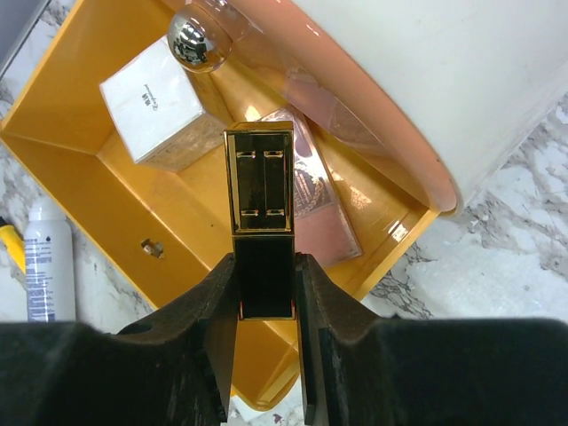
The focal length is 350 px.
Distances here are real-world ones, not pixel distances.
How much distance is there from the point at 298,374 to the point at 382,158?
0.396ft

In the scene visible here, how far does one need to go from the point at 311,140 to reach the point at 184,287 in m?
0.12

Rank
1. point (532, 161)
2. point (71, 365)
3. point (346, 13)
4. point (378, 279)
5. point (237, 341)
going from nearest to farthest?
point (71, 365) → point (346, 13) → point (378, 279) → point (237, 341) → point (532, 161)

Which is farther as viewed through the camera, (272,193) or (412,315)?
(412,315)

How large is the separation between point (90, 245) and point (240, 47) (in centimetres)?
35.1

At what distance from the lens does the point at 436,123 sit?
0.298 ft

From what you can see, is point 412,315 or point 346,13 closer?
point 346,13

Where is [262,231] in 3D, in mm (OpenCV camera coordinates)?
(-9, 6, 127)

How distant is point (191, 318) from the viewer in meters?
0.08

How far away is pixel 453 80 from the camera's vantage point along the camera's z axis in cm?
8.7

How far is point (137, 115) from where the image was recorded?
206 millimetres

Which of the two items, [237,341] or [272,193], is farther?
[237,341]

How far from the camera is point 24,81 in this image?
1.380 feet

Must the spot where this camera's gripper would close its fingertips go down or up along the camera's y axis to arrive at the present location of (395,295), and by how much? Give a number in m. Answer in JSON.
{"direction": "down", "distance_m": 0.051}

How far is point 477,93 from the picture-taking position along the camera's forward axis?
0.09 metres

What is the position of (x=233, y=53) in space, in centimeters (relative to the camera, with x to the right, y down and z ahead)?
(-2.0, -6.3, 13.4)

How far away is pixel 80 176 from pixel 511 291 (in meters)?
0.34

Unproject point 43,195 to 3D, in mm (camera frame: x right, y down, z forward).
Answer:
(-290, -24, 411)

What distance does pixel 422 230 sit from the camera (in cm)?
14.2

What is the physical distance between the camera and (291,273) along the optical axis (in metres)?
0.13

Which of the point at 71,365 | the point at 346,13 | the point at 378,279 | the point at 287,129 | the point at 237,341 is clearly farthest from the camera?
the point at 237,341

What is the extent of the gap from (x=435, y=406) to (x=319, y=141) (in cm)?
20.4

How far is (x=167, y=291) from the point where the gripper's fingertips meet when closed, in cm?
7.7

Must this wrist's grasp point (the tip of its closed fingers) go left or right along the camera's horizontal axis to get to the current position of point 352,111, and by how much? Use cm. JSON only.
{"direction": "right", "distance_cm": 2.4}

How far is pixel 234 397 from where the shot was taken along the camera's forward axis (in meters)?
0.33

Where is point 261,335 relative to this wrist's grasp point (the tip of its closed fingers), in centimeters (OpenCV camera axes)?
(-1.0, 5.6, 7.0)

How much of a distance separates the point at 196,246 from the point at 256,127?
0.15m
